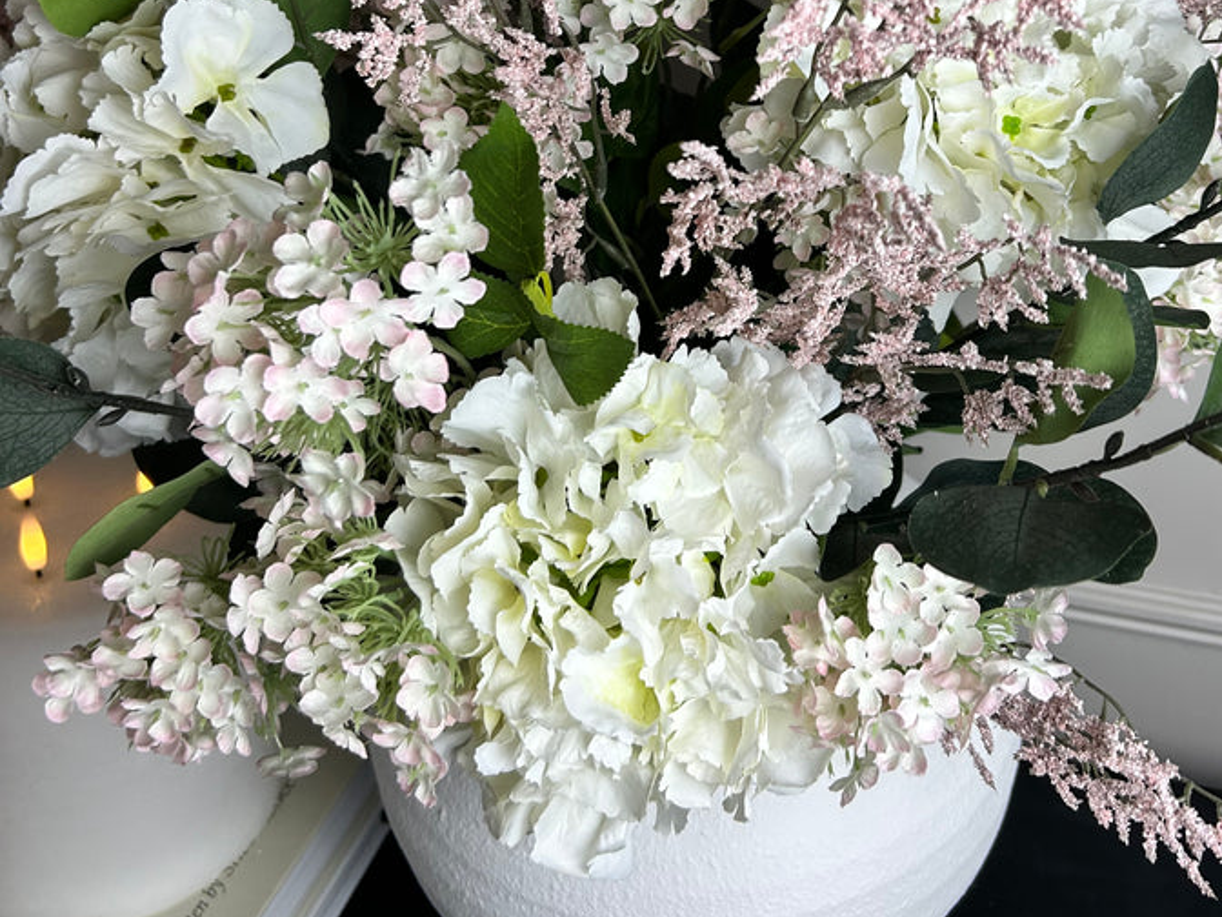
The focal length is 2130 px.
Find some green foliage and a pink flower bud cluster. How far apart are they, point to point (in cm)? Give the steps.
Green foliage: at (1021, 526), depth ≈ 68.4 cm
Pink flower bud cluster: at (919, 666), depth ≈ 69.0 cm
Gap across the image ≈ 5.6 cm
Depth gap = 69.0 − 68.4 = 0.6 cm
Distance = √(gap across the image² + depth gap²) = √(5.6² + 0.6²) = 5.6 cm
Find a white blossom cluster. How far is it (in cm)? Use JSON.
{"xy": [631, 579], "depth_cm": 66.9}
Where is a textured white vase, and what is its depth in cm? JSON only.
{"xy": [715, 903], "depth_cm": 79.4}
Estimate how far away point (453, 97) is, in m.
0.726
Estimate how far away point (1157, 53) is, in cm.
70.4
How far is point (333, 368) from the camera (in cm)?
65.5
